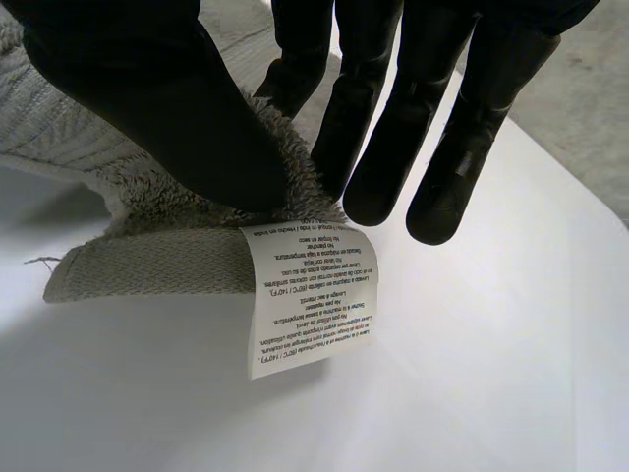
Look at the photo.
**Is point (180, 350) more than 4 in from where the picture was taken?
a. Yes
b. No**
a. Yes

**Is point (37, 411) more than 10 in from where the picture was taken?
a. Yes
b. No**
b. No

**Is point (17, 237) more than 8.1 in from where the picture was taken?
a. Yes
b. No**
b. No

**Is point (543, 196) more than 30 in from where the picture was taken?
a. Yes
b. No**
b. No

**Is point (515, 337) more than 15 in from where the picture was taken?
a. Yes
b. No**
b. No

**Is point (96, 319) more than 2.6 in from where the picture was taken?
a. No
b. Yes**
b. Yes

